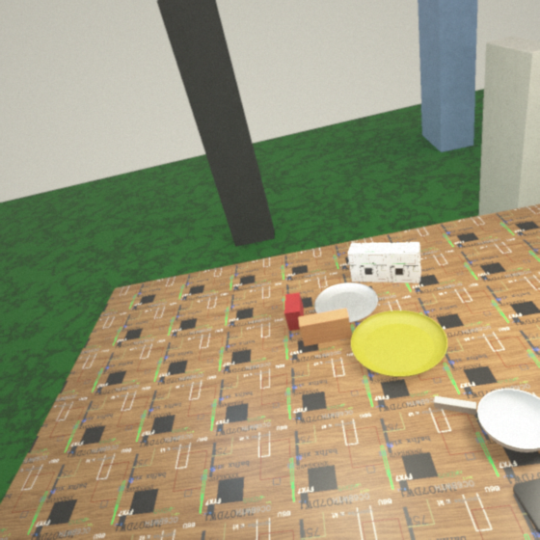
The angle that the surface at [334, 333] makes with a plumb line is 0 deg.
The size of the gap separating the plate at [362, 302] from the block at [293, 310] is 3.2 cm.
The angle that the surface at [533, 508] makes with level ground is 1 deg.
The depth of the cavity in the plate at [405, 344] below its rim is 1.8 cm.
